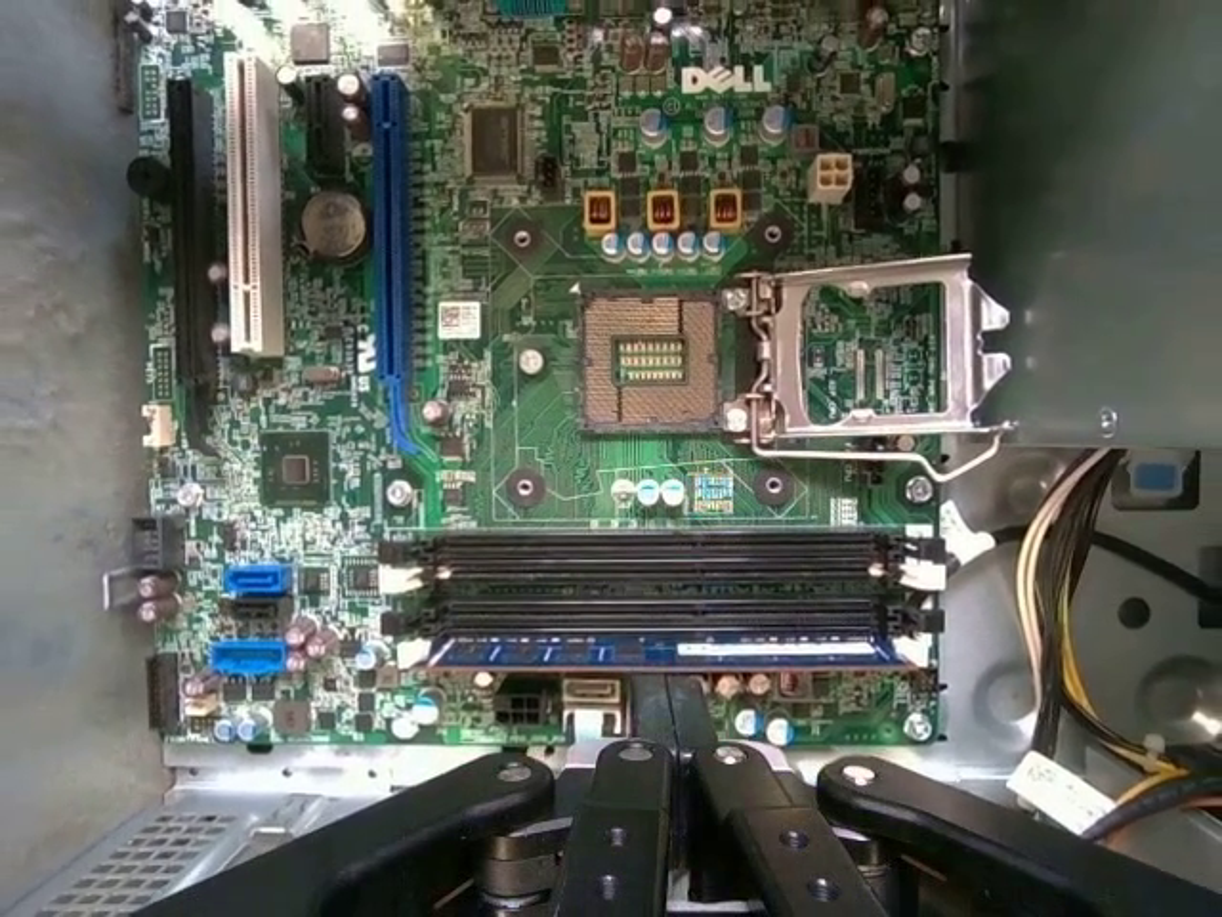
the processor socket aperture needed:
0.040 m.
estimated depth of the ram:
0.212 m.
the processor socket depth from viewpoint:
0.227 m.
the green motherboard distance from viewpoint:
0.231 m.
